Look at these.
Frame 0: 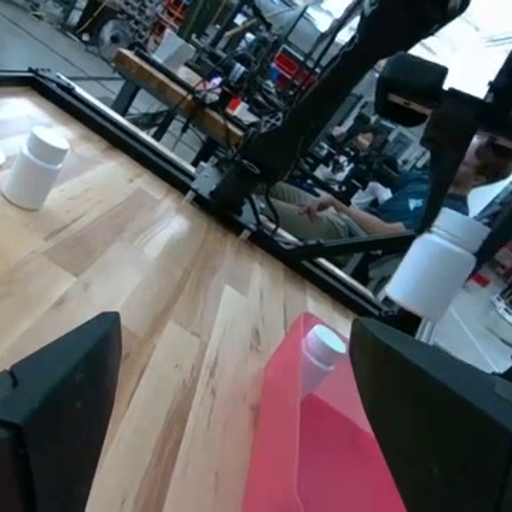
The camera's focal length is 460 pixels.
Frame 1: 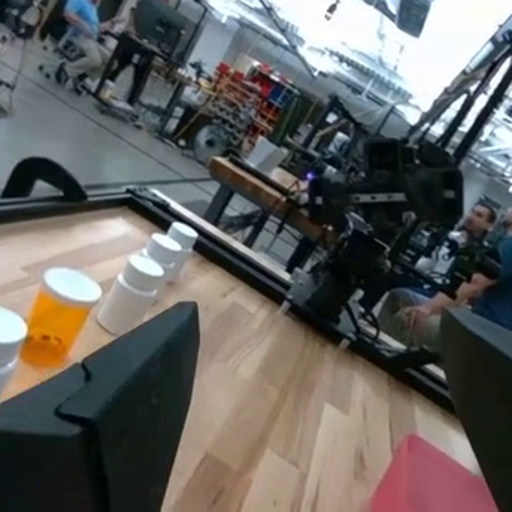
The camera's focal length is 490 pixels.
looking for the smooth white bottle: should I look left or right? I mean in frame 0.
right
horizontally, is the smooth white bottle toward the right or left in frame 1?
left
